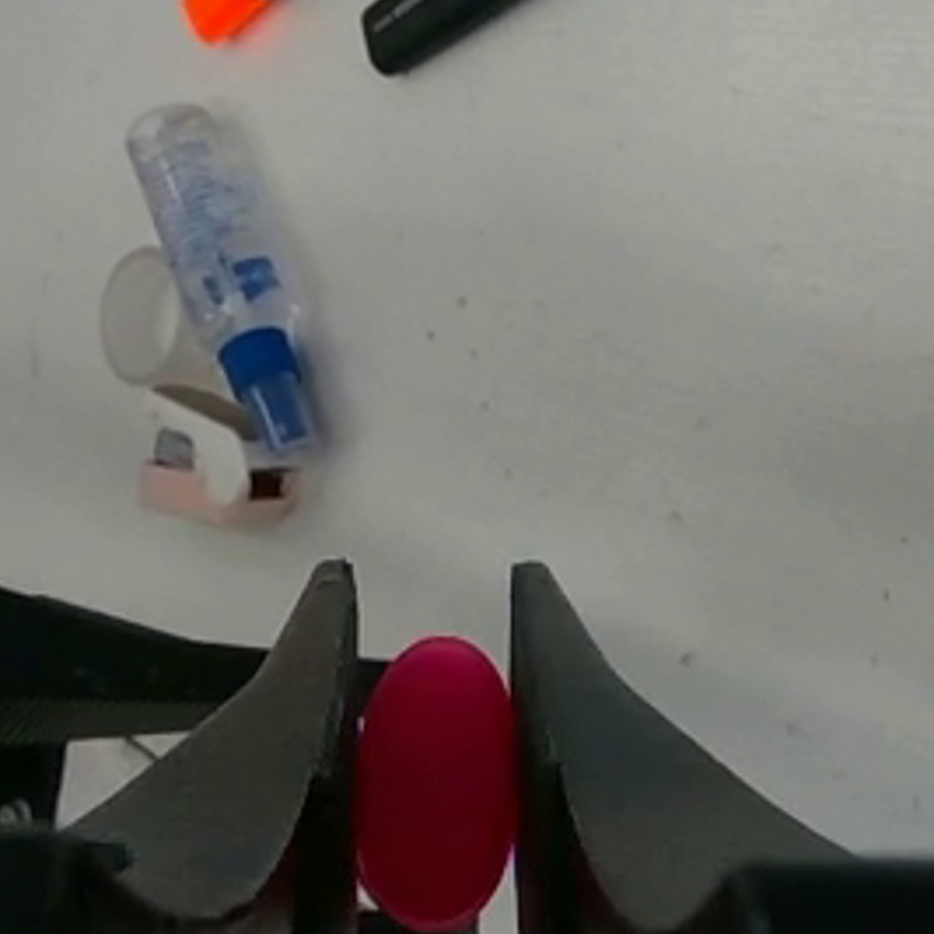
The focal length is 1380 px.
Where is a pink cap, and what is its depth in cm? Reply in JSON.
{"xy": [439, 785], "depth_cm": 12.5}
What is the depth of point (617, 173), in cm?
36.8
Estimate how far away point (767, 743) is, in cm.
33.3
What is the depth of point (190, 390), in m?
0.472
